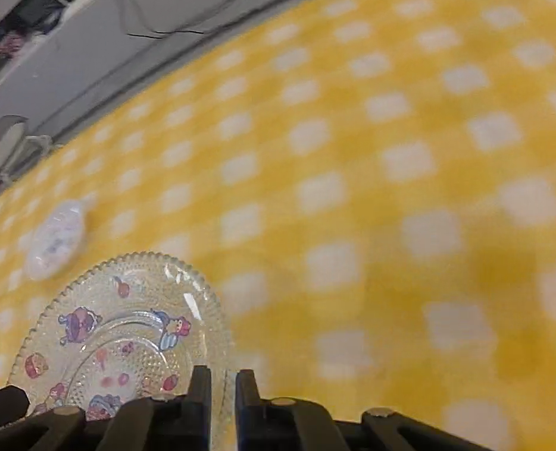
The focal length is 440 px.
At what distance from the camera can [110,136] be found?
1.635ft

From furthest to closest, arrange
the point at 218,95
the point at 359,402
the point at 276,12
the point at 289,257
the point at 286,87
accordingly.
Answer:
the point at 276,12, the point at 218,95, the point at 286,87, the point at 289,257, the point at 359,402

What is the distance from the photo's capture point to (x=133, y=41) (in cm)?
154.0

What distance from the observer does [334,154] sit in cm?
31.7

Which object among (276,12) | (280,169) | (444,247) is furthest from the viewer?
(276,12)

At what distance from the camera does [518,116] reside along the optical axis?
0.26 metres

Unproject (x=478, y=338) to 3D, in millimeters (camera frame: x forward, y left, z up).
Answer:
(208, -105, -55)

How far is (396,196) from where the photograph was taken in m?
0.28

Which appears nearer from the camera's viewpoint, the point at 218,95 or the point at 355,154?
the point at 355,154

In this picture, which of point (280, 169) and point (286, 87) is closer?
point (280, 169)

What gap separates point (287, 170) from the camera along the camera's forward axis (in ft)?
1.08

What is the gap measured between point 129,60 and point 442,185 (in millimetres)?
1626

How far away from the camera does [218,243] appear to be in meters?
0.33

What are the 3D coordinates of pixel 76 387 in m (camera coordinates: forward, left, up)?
(0.167, 0.085, -0.068)

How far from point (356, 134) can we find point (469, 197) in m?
0.10

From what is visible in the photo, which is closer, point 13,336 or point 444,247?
point 444,247

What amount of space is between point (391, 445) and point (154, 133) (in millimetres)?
427

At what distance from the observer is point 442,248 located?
24.3 cm

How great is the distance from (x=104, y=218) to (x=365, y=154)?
0.26m

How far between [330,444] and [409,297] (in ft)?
0.58

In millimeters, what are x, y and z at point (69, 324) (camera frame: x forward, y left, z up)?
(179, 92, -43)

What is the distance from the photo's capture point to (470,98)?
28.4cm

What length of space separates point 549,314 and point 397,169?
0.440ft
